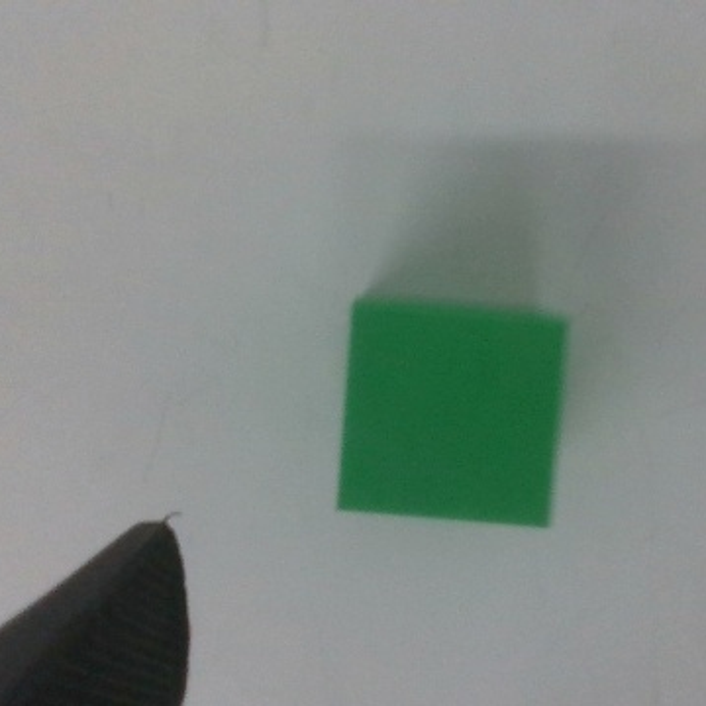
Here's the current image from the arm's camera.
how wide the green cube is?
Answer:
48 mm
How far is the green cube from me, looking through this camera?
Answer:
199 mm
